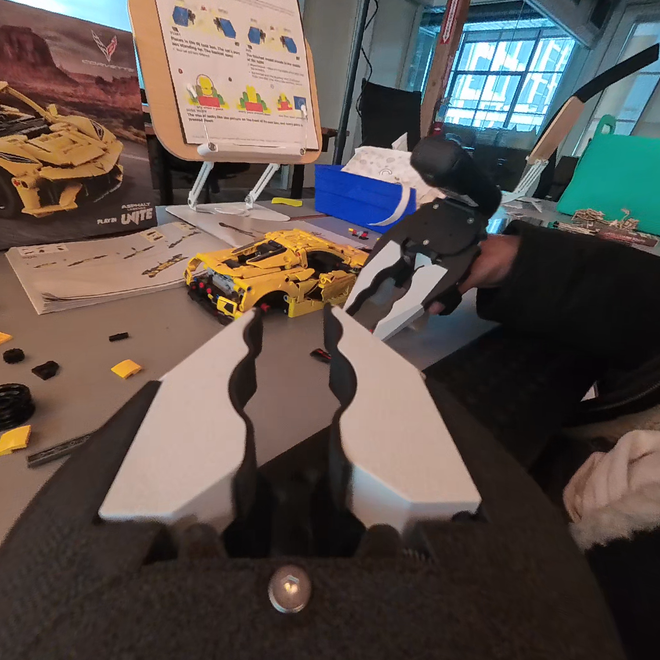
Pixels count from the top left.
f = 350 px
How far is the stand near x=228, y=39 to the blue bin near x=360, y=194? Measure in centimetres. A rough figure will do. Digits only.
36
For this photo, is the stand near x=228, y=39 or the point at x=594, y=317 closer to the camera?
point at x=594, y=317
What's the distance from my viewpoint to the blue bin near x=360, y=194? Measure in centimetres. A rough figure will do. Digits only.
78
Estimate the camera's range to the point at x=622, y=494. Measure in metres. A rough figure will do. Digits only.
0.21
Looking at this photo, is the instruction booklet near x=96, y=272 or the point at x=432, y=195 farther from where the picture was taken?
point at x=432, y=195
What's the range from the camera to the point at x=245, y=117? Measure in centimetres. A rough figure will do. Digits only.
61
